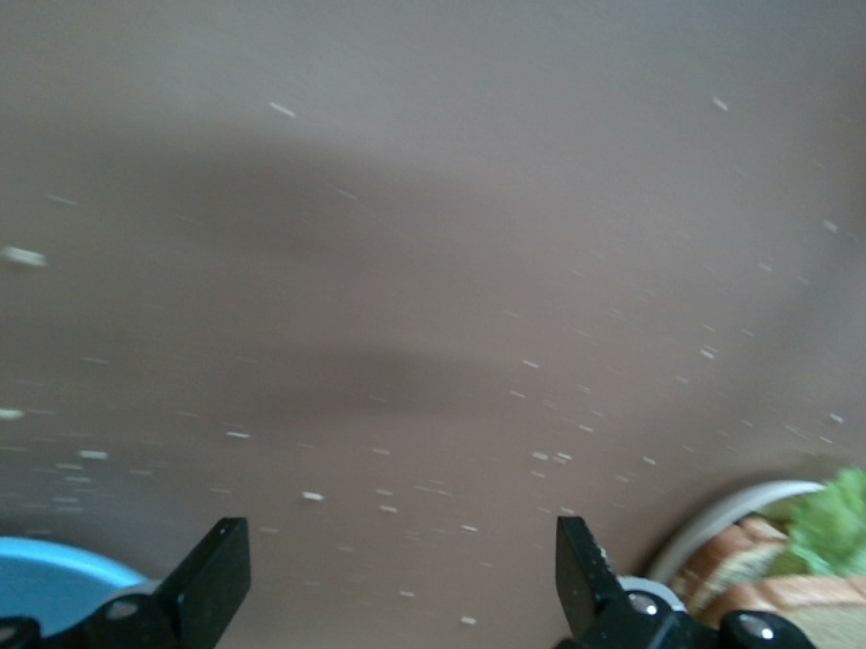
How far off is the sandwich seen at (757, 567) from the fingertips in each gripper direction, in centimetres?
21.7 centimeters to the right, 10.6 centimeters down, 16.4 centimeters forward
